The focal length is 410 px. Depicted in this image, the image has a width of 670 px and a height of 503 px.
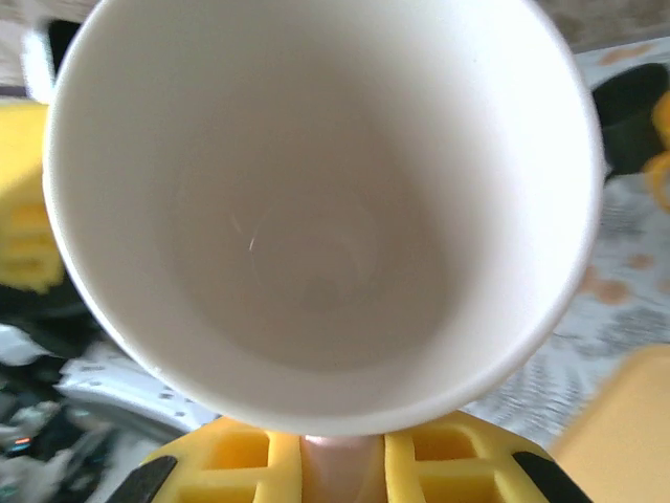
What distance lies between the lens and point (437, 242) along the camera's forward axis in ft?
0.338

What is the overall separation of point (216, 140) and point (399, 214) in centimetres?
5.5

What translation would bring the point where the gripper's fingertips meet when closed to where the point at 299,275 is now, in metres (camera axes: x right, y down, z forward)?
(-0.013, -0.028, 0.038)

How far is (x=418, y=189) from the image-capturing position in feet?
0.357

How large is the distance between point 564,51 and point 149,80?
68 millimetres

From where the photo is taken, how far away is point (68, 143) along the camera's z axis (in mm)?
64

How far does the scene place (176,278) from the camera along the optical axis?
0.277 ft

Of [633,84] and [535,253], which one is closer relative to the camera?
[535,253]

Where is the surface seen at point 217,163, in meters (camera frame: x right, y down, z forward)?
(-0.029, -0.021, 0.099)

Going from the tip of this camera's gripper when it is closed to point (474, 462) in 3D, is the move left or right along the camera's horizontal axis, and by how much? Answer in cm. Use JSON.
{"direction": "right", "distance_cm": 1.9}

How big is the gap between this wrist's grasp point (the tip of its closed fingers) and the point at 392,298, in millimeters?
32

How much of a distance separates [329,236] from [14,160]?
9.2 centimetres

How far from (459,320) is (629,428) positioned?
0.327 m

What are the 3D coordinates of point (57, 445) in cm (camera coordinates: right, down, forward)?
(-75.6, 52.3, 108.7)

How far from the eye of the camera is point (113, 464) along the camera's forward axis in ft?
3.647

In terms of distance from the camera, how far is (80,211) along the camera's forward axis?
65 mm

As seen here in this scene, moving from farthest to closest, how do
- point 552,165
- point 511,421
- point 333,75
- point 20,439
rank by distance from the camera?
point 20,439 → point 511,421 → point 333,75 → point 552,165

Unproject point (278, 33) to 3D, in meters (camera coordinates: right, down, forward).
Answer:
(-0.012, -0.043, 0.080)

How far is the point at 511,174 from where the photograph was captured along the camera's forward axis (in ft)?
0.242

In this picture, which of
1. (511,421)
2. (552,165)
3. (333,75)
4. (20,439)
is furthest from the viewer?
(20,439)

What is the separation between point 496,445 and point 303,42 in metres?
0.082

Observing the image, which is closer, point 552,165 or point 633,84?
point 552,165

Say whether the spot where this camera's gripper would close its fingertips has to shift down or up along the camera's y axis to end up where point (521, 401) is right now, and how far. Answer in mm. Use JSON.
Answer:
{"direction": "down", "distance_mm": 106}

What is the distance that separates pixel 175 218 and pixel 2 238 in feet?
0.271

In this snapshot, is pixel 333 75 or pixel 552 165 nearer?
pixel 552 165

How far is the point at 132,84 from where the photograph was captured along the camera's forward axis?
0.232 feet

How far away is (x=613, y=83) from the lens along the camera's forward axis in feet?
1.375
